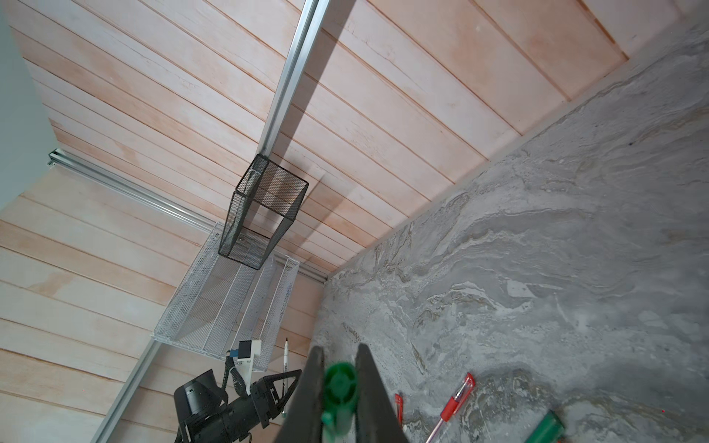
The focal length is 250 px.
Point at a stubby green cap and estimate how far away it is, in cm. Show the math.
Position in the image: (339, 387)
Edge pixels: (322, 401), (357, 403)
Size in pixels = sqrt((357 - 322)**2 + (403 - 401)**2) = 35 px
Physical size ~ 1.0 cm
Depth = focal length * physical size / size in pixels = 250 * 1.0 / 35 = 7.1 cm
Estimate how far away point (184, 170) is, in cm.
73.8
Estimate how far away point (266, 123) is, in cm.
50.9
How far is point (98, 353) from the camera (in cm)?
64.4
